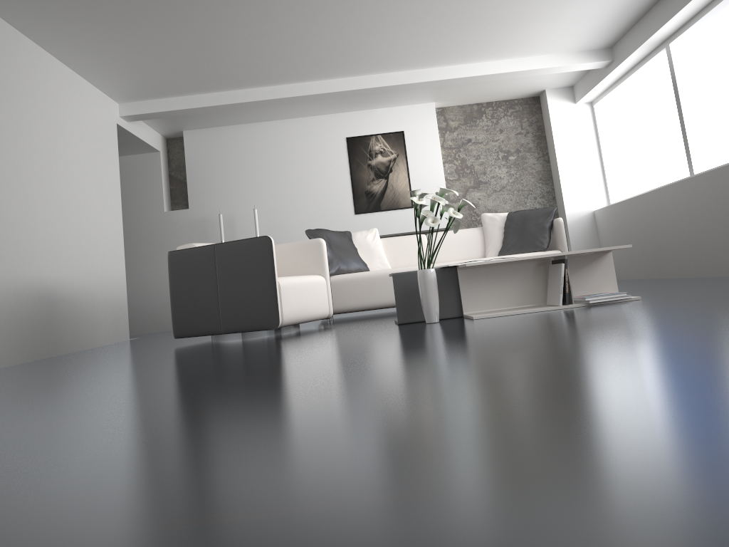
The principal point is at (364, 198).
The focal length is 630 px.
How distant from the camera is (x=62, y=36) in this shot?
5018 millimetres

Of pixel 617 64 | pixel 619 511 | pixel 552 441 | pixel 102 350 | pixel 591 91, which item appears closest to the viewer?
pixel 619 511

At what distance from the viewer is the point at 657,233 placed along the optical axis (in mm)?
6231

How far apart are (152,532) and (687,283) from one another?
4917 mm

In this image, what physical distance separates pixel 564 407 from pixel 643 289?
12.8 feet

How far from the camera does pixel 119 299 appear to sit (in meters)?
6.19

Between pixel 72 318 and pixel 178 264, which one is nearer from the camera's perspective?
pixel 178 264

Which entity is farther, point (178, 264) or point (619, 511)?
point (178, 264)

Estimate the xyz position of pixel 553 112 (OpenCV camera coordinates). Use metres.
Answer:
(2.43, -1.10, 8.05)

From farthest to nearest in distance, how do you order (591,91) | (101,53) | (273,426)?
(591,91)
(101,53)
(273,426)

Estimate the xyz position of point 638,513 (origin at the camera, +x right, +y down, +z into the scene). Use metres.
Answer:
(0.26, 0.30, 0.60)

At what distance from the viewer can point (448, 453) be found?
0.89 m

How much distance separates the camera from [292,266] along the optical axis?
482 cm

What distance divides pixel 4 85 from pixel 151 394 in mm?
3597

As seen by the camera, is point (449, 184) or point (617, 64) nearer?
point (617, 64)

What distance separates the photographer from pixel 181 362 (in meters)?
2.91

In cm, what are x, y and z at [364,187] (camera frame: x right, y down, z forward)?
(0, -13, 794)

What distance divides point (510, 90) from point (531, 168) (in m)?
1.06

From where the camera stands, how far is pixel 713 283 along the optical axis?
439 cm

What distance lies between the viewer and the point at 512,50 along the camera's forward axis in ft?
21.4

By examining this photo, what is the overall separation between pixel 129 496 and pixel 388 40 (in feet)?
17.7

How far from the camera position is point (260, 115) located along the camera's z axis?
7766mm

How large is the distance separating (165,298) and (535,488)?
7601 millimetres
